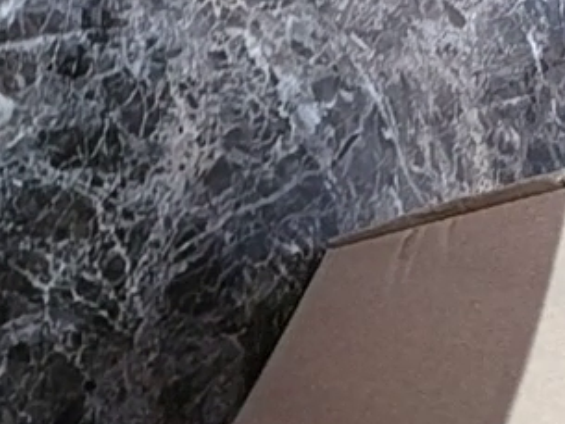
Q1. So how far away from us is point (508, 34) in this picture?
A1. 13.6 inches

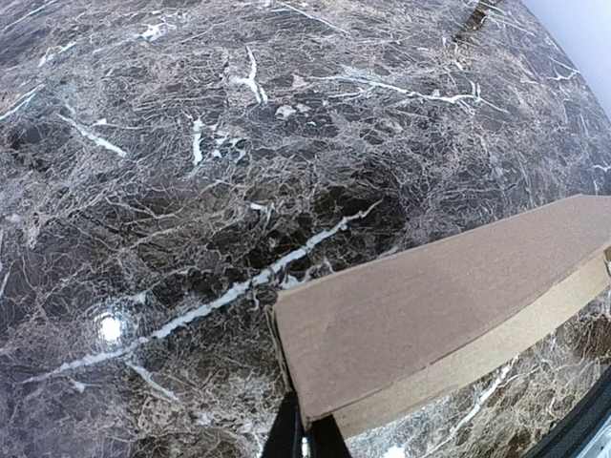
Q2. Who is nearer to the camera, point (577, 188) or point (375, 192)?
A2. point (375, 192)

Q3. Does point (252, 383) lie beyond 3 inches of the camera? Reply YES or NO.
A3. YES

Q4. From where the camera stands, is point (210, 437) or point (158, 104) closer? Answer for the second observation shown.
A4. point (210, 437)

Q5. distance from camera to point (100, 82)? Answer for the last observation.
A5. 8.8 inches

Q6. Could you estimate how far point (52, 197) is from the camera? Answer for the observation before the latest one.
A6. 6.5 inches

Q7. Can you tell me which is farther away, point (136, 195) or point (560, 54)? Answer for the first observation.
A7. point (560, 54)

